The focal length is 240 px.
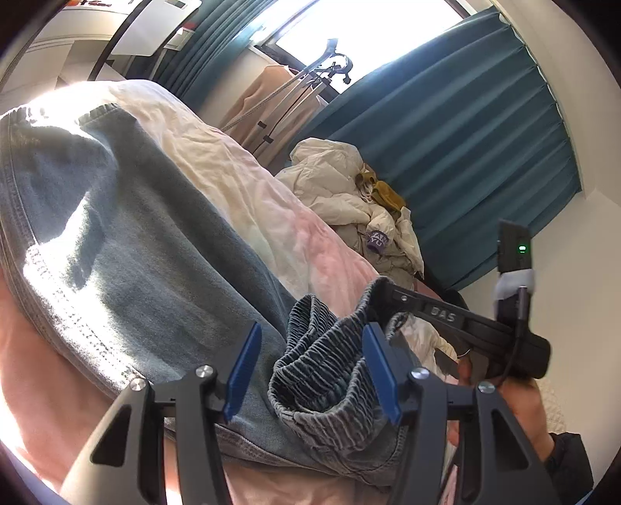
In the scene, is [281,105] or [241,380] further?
[281,105]

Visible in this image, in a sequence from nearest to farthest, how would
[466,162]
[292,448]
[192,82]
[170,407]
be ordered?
[170,407], [292,448], [192,82], [466,162]

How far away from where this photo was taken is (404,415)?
62 mm

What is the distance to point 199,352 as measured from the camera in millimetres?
173

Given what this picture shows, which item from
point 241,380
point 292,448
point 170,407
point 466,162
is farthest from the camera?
point 466,162

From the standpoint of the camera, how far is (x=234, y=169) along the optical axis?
0.360 meters

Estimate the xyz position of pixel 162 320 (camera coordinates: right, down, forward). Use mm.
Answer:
(-118, 44, 160)

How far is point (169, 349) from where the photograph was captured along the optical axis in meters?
0.153

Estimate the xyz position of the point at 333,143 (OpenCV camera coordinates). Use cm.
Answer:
(10.6, -54.8, 97.7)

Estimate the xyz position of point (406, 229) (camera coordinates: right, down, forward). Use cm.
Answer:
(47.3, -17.5, 109.4)

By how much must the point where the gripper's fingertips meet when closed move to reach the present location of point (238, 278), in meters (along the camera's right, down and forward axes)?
(-0.070, -0.021, 0.097)

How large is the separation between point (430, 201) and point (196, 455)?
1630mm

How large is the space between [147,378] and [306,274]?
0.933 ft

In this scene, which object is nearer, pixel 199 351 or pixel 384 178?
pixel 199 351

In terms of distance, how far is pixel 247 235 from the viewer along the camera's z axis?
32.6 centimetres

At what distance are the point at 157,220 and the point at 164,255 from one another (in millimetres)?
39

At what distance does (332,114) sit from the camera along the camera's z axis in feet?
3.665

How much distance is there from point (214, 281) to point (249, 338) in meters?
0.125

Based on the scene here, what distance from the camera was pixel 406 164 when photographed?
1261 millimetres

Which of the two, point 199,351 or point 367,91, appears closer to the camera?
point 199,351

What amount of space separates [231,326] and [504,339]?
222mm

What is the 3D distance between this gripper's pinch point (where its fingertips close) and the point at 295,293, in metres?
0.206

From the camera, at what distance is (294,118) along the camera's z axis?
1142 mm

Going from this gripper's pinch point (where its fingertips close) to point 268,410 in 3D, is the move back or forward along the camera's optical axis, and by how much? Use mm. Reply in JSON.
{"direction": "forward", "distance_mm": 49}

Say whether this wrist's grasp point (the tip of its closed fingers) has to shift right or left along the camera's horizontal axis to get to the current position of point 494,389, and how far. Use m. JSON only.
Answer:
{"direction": "right", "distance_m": 0.067}

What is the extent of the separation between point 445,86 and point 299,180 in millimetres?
1095

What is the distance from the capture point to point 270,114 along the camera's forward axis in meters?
1.036
